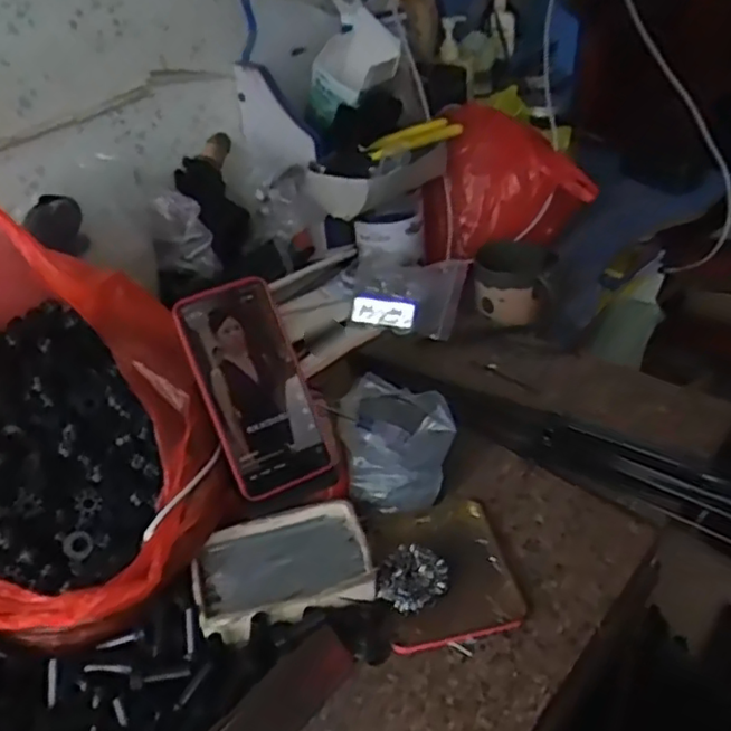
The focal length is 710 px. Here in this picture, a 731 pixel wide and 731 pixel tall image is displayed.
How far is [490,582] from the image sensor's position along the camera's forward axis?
20.95 inches

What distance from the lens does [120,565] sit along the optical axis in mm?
481

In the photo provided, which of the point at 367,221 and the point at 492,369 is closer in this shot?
the point at 492,369

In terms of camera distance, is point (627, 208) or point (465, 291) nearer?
point (465, 291)

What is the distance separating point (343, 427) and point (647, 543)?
10.40 inches

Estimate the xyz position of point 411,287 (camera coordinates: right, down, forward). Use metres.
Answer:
(0.054, -0.090, 0.826)

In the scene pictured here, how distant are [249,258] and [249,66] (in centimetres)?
25.9

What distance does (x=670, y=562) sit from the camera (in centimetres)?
125.3

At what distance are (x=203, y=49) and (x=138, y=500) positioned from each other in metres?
0.598

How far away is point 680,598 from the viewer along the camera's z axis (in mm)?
1261

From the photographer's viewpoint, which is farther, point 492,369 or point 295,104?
point 295,104

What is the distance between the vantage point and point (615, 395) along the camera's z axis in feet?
2.302

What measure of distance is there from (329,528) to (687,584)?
3.078ft

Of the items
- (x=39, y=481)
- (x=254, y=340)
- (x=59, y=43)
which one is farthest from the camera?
(x=59, y=43)

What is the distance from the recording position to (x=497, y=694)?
47.5cm

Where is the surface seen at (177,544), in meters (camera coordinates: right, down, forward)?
(-0.137, 0.130, 0.518)

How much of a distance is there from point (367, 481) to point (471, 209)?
1.653ft

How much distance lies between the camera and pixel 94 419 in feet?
1.744

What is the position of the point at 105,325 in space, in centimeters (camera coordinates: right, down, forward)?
(-19.9, -3.0, 54.7)

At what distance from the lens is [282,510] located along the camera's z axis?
570 millimetres

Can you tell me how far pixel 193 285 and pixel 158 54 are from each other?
262mm

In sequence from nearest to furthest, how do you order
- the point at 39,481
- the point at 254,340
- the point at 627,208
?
the point at 39,481
the point at 254,340
the point at 627,208

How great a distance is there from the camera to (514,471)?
64.0 centimetres
